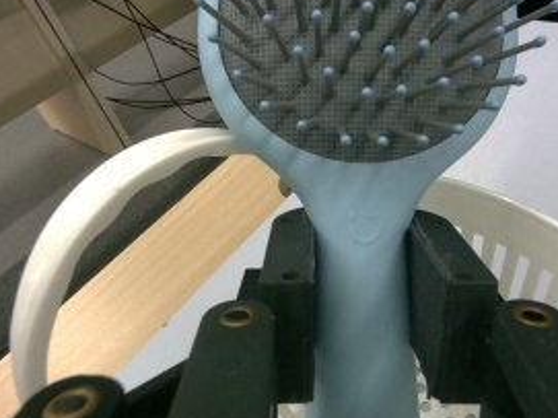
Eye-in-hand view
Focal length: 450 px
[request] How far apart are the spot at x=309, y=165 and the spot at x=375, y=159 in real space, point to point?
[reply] 1.4 cm
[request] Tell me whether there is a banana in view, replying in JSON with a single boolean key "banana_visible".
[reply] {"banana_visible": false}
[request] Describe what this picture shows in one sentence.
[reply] A black gripper holds a pale-blue hairbrush with a grey bristle pad by its handle, above a white plastic basket with a curved handle, with a wooden plank and dark cables in the background.
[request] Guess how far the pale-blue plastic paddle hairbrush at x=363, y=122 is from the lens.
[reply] 8.9 cm
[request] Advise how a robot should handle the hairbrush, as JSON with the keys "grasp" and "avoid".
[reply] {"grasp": "Close the jaws on both sides of the smooth handle with a firm but moderate grip.", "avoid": "Do not squeeze or press on the bristles, which could bend."}
